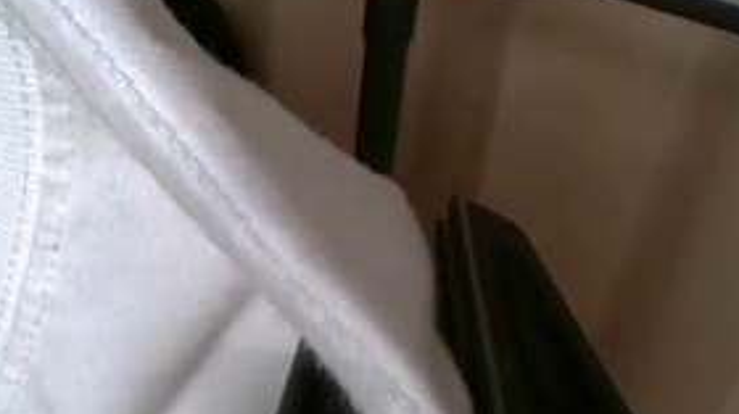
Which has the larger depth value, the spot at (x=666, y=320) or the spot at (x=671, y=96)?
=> the spot at (x=666, y=320)
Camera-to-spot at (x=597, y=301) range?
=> 705 millimeters
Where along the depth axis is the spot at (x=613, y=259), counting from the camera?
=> 673 millimeters
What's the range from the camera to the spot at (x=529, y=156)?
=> 660 millimeters
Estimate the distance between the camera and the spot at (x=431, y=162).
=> 708 millimeters
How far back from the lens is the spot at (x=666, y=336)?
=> 685 millimeters
